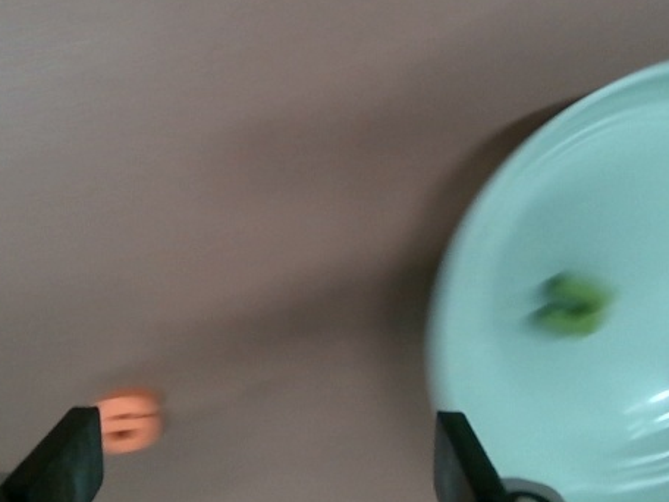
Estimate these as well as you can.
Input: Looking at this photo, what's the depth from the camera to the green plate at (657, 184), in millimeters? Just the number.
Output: 226
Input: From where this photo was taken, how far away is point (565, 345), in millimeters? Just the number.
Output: 243
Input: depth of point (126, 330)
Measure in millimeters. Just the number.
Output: 226
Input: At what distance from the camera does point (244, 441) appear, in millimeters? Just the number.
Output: 246
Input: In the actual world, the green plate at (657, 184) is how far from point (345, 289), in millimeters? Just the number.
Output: 130
